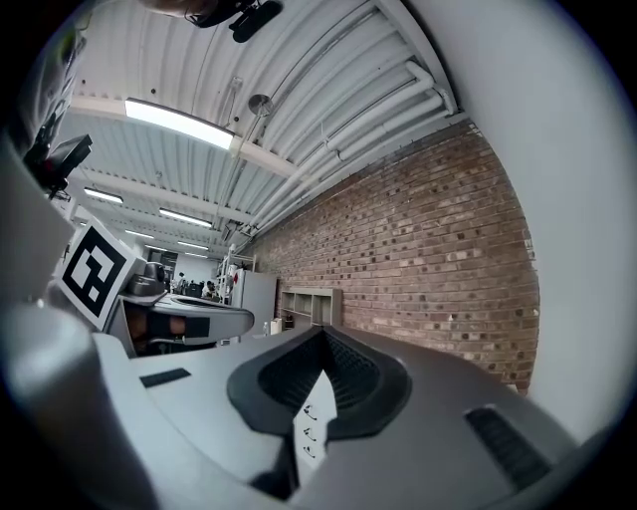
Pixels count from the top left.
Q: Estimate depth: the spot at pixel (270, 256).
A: Around 2.734 m.
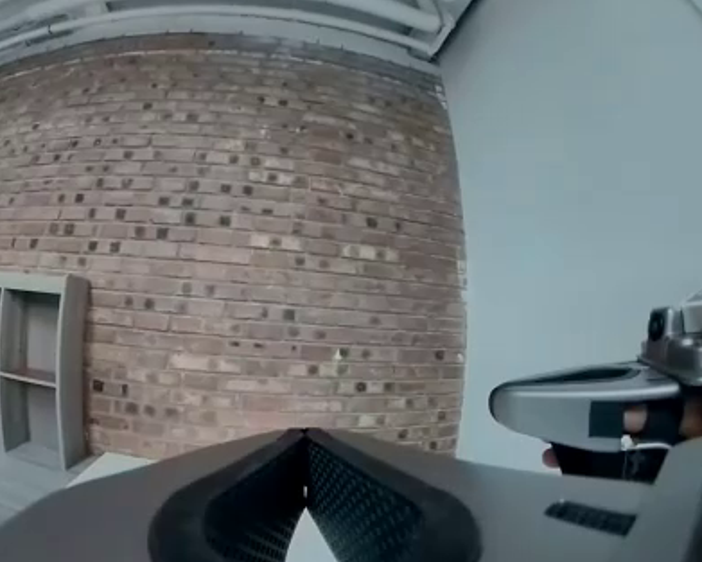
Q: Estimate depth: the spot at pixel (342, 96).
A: Around 1.037 m.
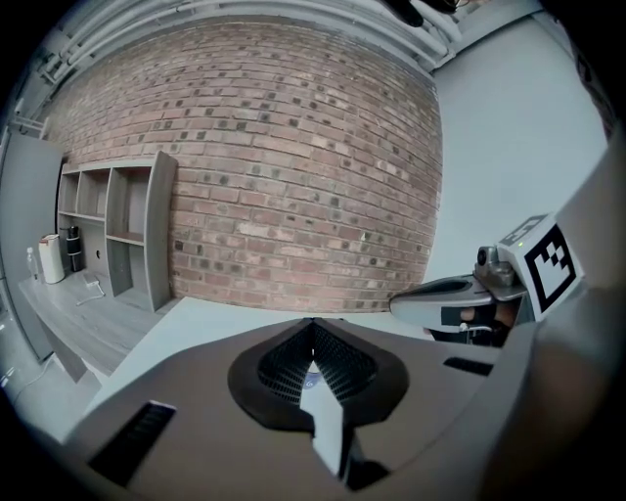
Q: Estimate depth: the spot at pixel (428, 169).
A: Around 0.665 m.
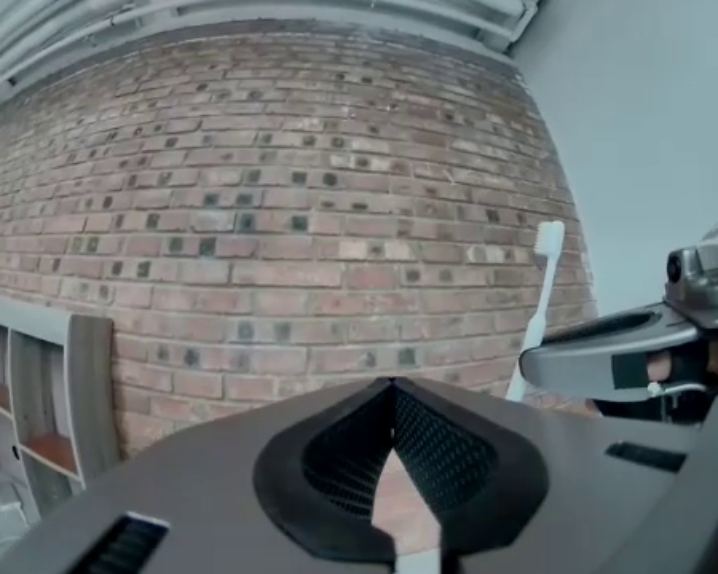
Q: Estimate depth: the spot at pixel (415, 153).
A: Around 0.584 m.
